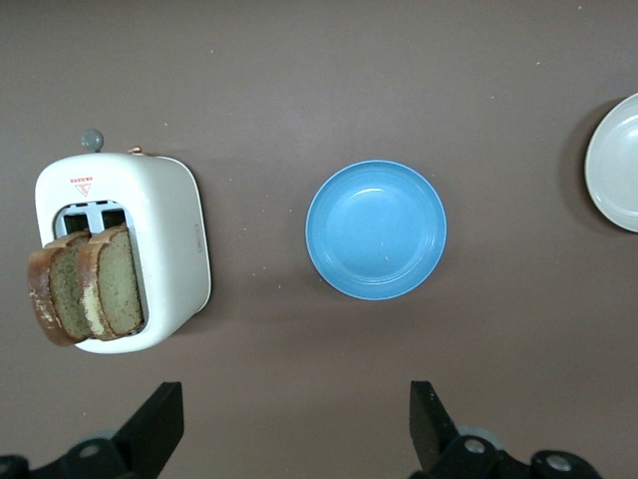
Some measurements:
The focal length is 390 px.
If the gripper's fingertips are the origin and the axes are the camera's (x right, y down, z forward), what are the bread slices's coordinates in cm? -20.5, -2.5, 18.4
